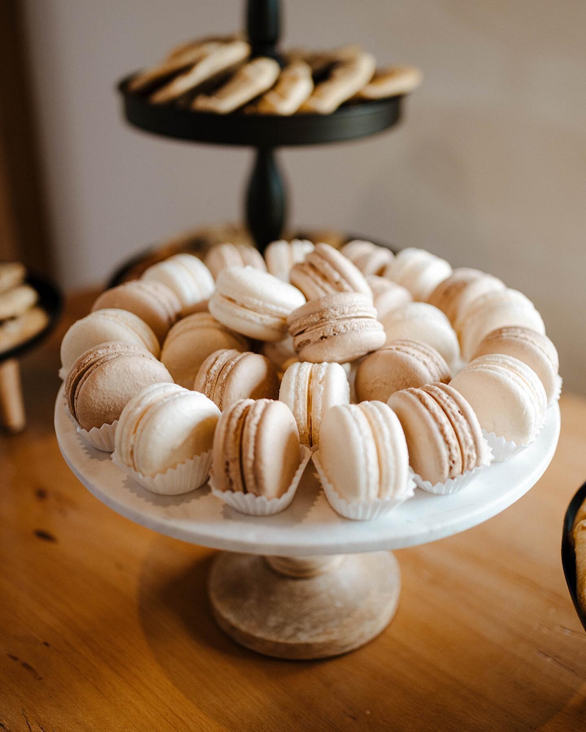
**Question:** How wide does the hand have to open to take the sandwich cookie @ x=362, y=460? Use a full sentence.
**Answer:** The sandwich cookie @ x=362, y=460 has a width of 50 mm.

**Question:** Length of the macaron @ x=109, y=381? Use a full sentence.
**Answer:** The physical length of the macaron @ x=109, y=381 comes to roughly 47 mm.

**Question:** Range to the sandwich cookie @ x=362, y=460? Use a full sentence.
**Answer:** The range from the camera to the sandwich cookie @ x=362, y=460 is 473 mm.

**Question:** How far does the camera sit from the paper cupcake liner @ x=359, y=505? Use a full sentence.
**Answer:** The paper cupcake liner @ x=359, y=505 sits 478 mm from the camera.

